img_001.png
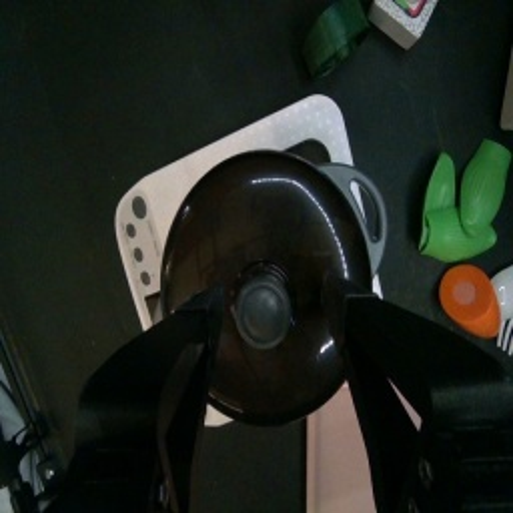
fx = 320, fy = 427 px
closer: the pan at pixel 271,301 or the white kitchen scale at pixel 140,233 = the pan
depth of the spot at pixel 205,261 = 166 millimetres
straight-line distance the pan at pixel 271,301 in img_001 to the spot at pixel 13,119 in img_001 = 266 millimetres
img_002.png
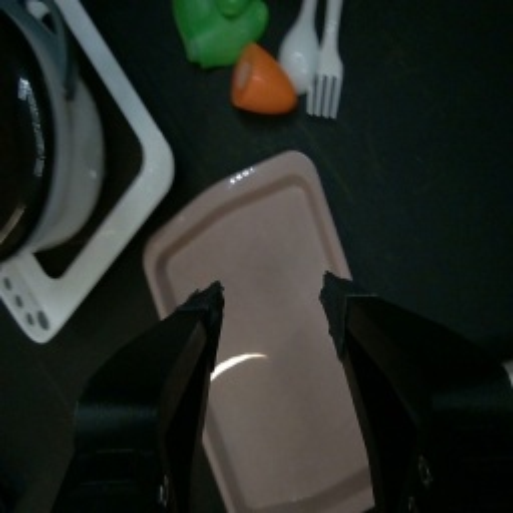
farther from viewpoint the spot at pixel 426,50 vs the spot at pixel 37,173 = the spot at pixel 426,50
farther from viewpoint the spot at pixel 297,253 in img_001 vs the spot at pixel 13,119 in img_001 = the spot at pixel 13,119 in img_001
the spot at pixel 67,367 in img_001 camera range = 285 millimetres
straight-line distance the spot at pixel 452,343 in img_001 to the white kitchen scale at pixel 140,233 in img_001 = 222 millimetres
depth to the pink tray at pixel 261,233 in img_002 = 248 millimetres
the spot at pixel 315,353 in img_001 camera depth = 167 millimetres
